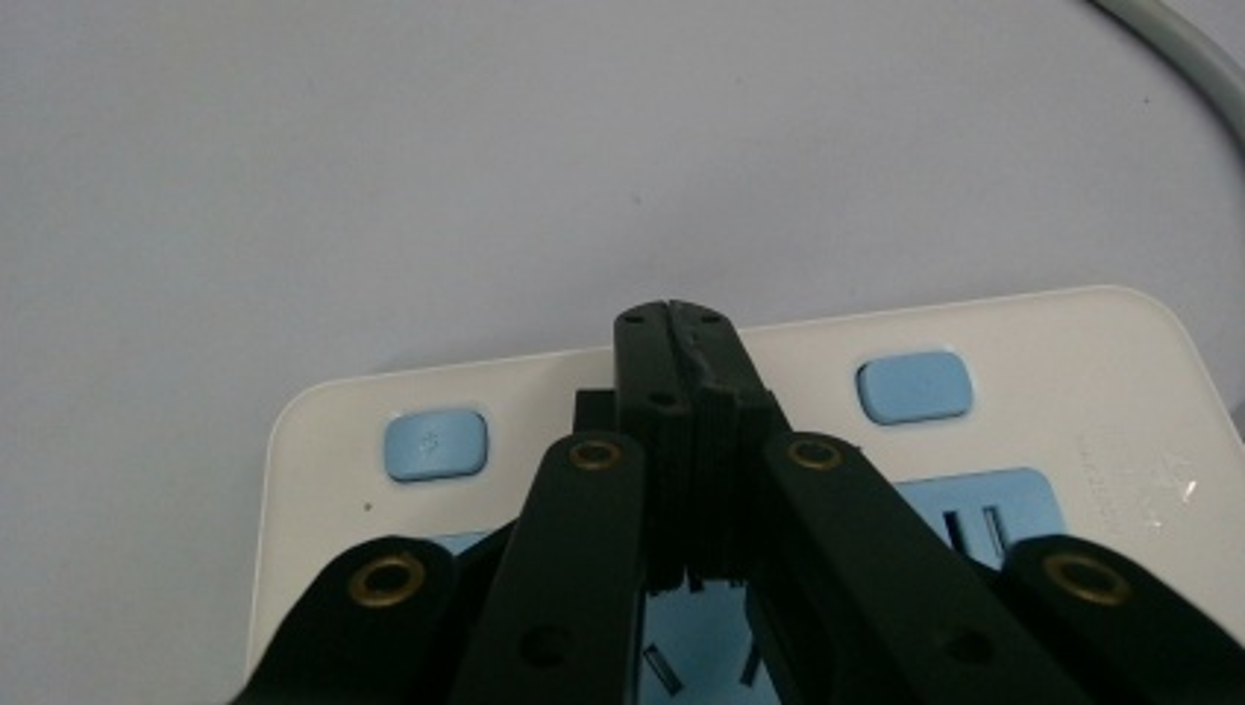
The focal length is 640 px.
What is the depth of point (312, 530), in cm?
11.0
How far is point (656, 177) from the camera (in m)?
0.167
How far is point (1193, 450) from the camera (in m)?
0.104
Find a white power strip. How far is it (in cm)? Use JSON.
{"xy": [1096, 409], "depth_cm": 10.8}
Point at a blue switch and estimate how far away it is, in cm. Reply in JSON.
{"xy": [433, 439], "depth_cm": 11.2}
